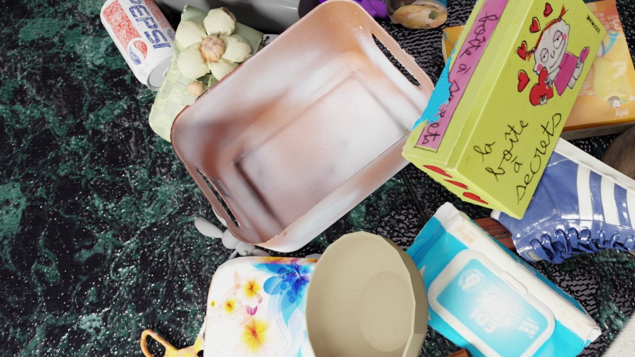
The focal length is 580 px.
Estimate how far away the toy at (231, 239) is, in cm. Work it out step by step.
Edge pixels: (196, 217), (267, 256)
True size: about 10.1 cm
Size in the image = sqrt((267 - 196)^2 + (256 - 217)^2) = 81 px
Distance from the camera = focal length * true size / size in the image = 580 * 10.1 / 81 = 72.3 cm
